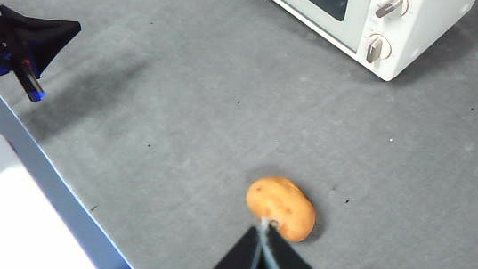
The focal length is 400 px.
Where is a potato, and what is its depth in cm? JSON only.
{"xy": [282, 207], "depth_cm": 46.4}
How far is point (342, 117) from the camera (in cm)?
58.0
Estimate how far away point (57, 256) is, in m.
0.49
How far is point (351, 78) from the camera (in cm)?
61.1
